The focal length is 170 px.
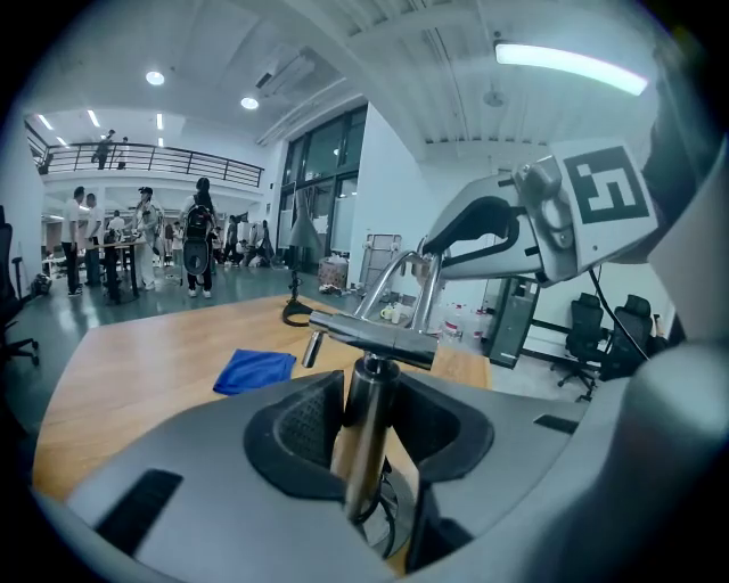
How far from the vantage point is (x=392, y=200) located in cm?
264.6

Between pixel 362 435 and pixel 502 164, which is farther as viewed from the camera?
pixel 502 164

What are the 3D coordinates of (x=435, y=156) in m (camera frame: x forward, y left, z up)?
(2.159, -1.095, 2.049)

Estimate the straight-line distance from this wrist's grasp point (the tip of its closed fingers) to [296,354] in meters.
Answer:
0.387

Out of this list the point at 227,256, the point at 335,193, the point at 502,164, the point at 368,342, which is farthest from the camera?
the point at 227,256

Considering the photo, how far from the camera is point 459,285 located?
2.310 m

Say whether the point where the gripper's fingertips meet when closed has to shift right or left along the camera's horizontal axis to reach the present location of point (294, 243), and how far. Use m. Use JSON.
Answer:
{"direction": "left", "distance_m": 0.245}

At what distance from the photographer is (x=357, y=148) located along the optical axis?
316.6 cm

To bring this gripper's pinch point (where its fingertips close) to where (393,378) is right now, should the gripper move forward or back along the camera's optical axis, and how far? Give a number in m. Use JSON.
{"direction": "back", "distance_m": 0.033}

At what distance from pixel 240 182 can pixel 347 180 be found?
3461mm

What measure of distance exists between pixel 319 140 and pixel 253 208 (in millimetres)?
3010

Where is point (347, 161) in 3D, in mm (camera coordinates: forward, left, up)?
(3322, 377, 2866)

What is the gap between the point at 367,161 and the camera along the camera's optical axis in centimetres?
275.2

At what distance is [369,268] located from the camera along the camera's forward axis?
2.981 m

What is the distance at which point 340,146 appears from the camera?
3293mm

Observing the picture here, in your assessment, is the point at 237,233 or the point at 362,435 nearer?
the point at 362,435

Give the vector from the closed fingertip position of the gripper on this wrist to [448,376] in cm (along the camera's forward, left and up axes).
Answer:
(30.0, -21.8, -18.5)

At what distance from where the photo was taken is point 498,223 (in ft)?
0.480

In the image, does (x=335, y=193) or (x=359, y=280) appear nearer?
(x=359, y=280)

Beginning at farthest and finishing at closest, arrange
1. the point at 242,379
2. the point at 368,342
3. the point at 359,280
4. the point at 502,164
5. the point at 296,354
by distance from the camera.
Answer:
the point at 359,280 > the point at 502,164 > the point at 296,354 > the point at 242,379 > the point at 368,342

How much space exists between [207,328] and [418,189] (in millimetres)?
2912

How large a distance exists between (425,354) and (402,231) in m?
2.807

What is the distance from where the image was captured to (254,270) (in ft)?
12.427

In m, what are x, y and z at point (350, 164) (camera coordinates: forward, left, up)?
(3.228, 0.314, 2.685)

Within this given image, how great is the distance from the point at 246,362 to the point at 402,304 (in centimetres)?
235.2

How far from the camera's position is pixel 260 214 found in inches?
183.90

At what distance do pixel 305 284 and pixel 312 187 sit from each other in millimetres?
2517
